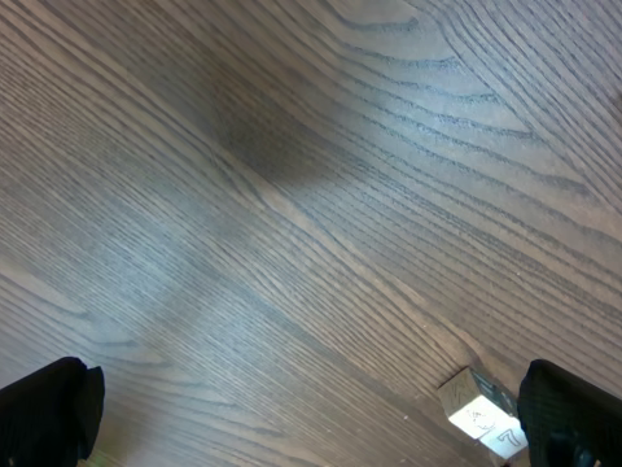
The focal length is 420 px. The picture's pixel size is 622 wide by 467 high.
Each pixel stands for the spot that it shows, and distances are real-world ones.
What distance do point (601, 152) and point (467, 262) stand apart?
9.9 centimetres

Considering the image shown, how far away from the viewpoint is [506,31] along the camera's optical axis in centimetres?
22.7

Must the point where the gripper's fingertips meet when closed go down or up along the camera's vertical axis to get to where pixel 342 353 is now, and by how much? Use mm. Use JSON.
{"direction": "down", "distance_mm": 54}

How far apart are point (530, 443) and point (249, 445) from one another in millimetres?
306

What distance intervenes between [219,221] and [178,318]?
83mm

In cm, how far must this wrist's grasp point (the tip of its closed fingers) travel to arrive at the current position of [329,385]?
24.2

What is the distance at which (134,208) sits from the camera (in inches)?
10.53

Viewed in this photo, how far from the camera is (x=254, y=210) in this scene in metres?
0.268

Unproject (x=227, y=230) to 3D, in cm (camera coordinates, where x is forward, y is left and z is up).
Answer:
(27.3, 5.5, 0.2)

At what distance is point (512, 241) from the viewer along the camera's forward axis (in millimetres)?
274

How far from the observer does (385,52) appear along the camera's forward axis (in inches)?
9.11

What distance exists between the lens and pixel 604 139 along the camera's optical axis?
0.816 ft

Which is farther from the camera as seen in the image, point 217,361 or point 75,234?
point 217,361

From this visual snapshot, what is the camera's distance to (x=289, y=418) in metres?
0.335

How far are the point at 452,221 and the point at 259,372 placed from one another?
0.178 metres

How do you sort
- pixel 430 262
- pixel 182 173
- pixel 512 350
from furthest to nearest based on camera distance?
pixel 512 350 > pixel 430 262 > pixel 182 173

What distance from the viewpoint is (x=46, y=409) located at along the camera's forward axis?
0.076 m

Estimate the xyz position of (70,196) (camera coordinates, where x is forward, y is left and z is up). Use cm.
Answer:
(26.5, 15.5, 2.4)

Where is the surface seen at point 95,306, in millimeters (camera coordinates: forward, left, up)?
(297, 156, -53)

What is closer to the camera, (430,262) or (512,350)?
(430,262)

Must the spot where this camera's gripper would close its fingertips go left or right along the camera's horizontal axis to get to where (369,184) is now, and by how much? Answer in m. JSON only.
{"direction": "right", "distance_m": 0.041}

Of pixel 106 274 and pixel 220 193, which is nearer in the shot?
pixel 220 193

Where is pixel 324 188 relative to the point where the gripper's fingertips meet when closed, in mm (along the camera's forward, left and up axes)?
(166, -13, 62)

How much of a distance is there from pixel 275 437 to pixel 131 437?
12.3 centimetres

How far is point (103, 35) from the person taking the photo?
0.749 feet

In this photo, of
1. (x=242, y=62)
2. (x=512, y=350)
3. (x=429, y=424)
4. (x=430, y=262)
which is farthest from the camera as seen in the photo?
(x=429, y=424)

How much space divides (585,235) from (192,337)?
27.4 centimetres
